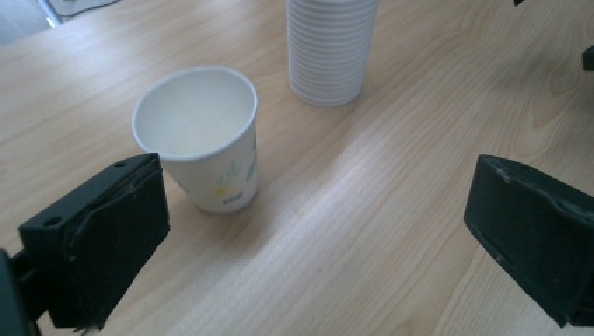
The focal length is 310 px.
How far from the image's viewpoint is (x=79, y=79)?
31.7cm

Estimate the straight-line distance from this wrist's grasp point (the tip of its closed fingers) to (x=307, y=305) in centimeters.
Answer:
11.1

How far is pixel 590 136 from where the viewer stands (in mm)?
261

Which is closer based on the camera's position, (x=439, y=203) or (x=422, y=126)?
(x=439, y=203)

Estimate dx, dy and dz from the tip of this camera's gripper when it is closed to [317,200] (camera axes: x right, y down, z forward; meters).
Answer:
(0.005, 0.022, 0.116)

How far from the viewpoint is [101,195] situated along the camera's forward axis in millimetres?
66

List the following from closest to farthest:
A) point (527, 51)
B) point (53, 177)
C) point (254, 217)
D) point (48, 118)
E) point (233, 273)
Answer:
point (233, 273) → point (254, 217) → point (53, 177) → point (48, 118) → point (527, 51)

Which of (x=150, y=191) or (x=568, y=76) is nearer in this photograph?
(x=150, y=191)

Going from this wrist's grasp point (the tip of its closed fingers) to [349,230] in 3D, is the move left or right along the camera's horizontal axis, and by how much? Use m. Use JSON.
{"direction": "right", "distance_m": 0.027}

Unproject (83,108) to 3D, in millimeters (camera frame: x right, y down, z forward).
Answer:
(-206, -58, 291)

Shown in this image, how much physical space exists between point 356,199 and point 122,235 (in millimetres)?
178

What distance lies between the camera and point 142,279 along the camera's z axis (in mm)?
197

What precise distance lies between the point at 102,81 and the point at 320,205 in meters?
0.26

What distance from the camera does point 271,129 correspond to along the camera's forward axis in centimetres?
27.0

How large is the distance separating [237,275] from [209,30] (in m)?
0.30

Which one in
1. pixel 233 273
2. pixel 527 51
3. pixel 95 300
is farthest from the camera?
pixel 527 51

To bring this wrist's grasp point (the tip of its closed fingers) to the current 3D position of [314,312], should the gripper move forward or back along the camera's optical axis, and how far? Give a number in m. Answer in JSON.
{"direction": "forward", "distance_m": 0.071}

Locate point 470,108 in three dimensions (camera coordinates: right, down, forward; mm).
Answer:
(161, -56, 282)

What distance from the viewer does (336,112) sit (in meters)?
0.28

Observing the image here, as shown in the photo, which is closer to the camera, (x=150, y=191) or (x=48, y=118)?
(x=150, y=191)

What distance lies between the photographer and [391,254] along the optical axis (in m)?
0.20

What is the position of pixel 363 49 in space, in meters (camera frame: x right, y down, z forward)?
(0.054, -0.097, 0.249)

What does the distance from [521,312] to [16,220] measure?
0.35 meters

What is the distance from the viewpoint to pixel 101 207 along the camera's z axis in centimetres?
6.4

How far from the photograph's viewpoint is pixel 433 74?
31.1 centimetres

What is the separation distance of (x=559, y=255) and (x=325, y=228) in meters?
0.16

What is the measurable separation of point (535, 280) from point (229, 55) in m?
0.33
